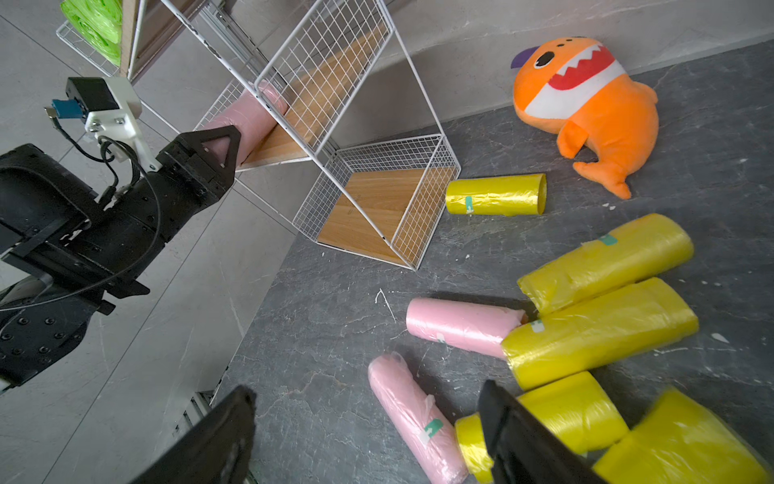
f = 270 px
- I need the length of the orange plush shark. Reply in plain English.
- Around 20.9 centimeters long.
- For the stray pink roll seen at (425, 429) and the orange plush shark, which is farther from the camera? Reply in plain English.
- The orange plush shark is more distant.
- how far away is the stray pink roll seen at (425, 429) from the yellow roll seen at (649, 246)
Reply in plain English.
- About 26.8 centimeters apart.
